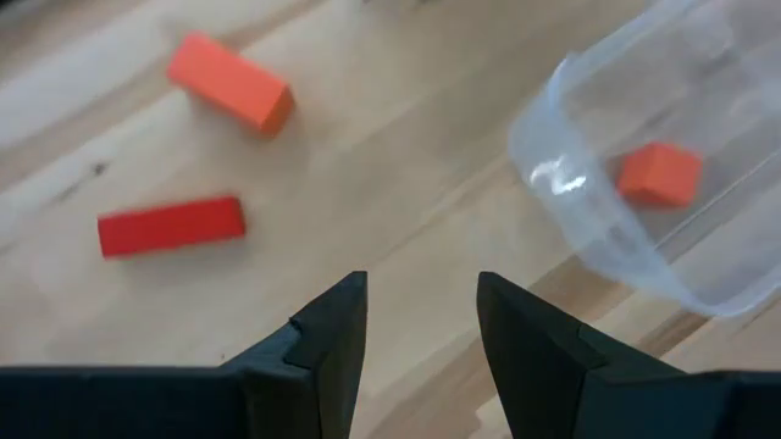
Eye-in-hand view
Width of the crimson block at <171, 226> please. Reply in plain English. 2.4 centimeters, roughly.
Whats the length of the crimson block at <171, 226>
Reply in plain English. Around 7.9 centimeters, longest side.
How far apart, point to point, are the crimson block at <171, 226> and the orange block at <232, 83>? Reply in plain English. It comes to 8.7 centimeters.
